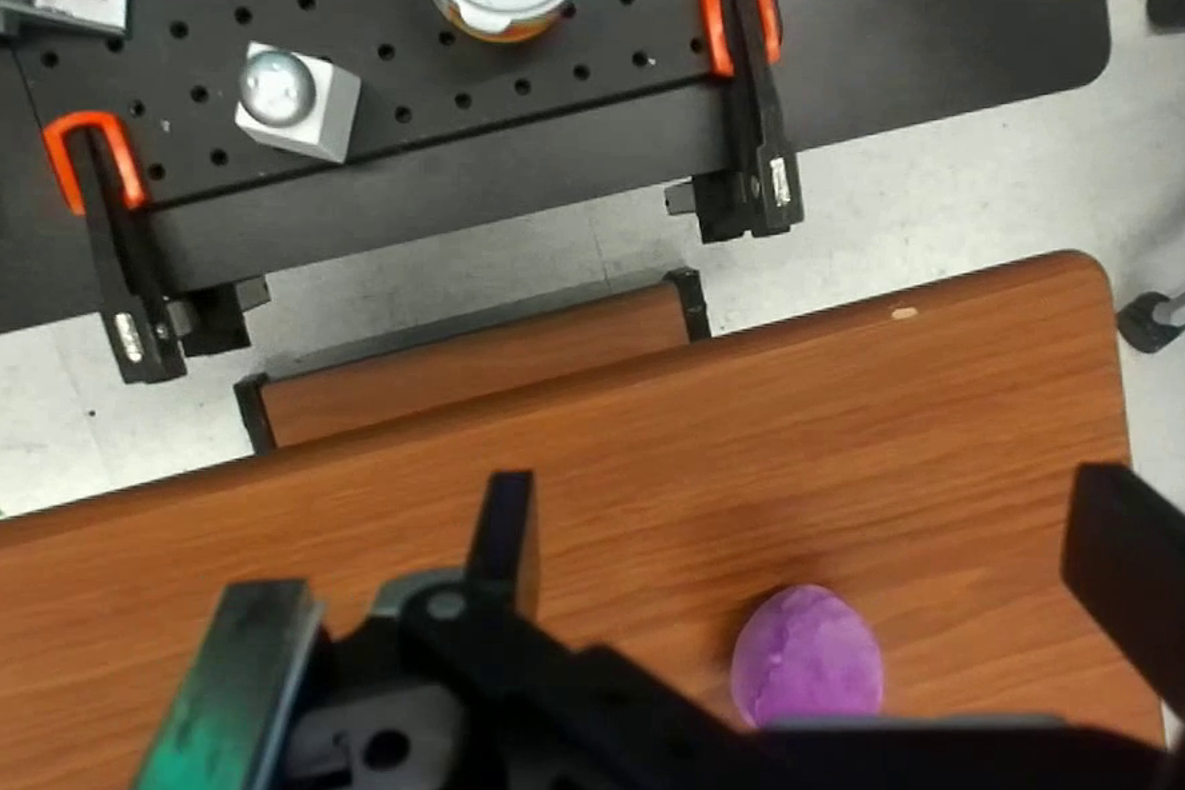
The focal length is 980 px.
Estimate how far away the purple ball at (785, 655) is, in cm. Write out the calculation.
Physical size: about 6.5 cm
Edges: (731, 661), (880, 646)
Size in the image = sqrt((880 - 731)^2 + (661 - 646)^2) = 150 px
Distance from the camera = focal length * physical size / size in the image = 980 * 6.5 / 150 = 42.5 cm
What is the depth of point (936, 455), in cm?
44.0
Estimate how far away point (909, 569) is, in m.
0.452
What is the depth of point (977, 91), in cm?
43.7
